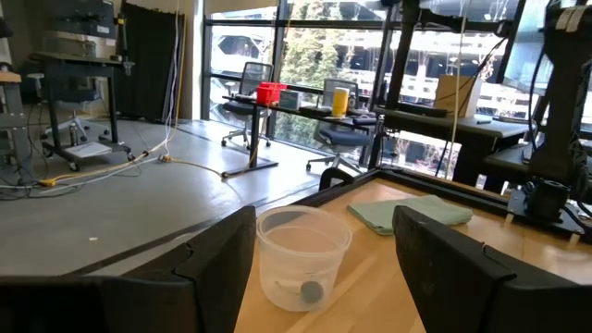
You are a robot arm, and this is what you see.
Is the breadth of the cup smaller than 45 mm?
no
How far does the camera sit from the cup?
288 mm
